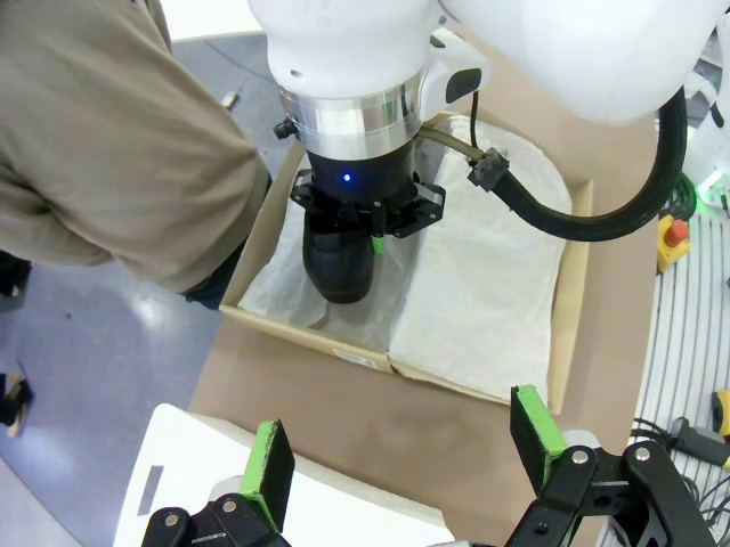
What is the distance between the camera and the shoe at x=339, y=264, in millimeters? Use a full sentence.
Measured from the camera, the shoe at x=339, y=264 is 373 mm away.
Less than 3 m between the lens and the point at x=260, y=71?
yes
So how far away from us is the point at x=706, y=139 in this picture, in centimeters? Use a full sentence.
Measured from the camera, the point at x=706, y=139 is 56.9 cm away.
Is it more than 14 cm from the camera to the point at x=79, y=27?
yes
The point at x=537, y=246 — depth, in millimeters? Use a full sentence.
The point at x=537, y=246 has a depth from the camera of 513 mm.
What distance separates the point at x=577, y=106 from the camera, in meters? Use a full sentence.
In this image, the depth of the point at x=577, y=106 is roughly 0.151 m.
